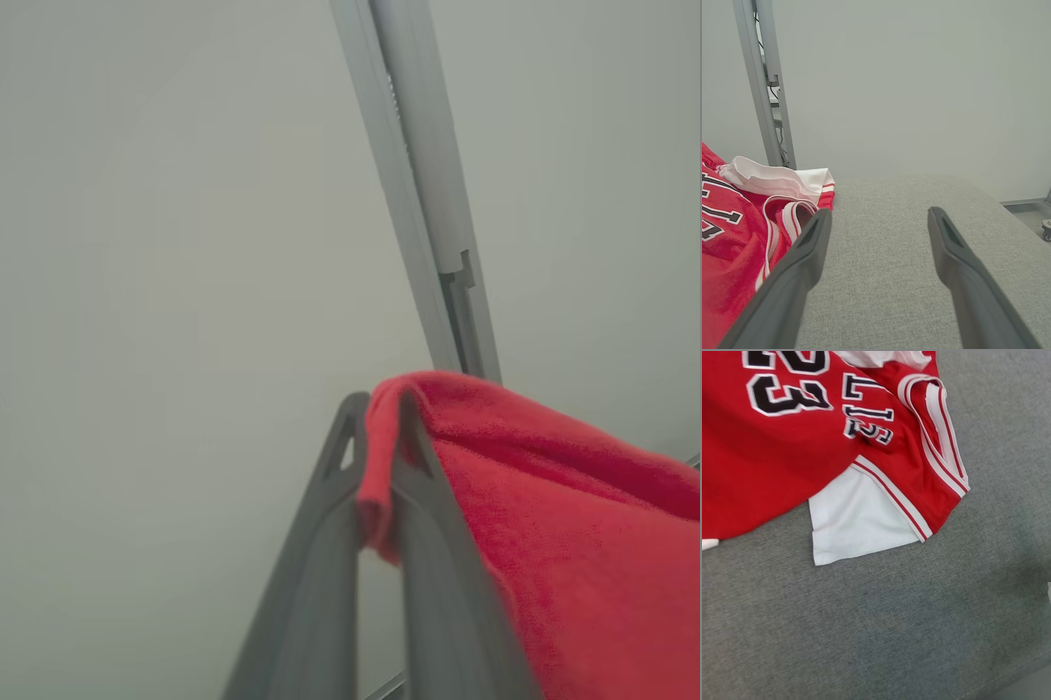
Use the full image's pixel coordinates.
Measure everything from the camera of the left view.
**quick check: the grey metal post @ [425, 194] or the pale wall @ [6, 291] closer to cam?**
the pale wall

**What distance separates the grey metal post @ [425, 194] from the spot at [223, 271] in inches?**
7.0 inches

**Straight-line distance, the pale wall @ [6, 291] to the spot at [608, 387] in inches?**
22.8 inches

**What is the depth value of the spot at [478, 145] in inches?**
15.5 inches

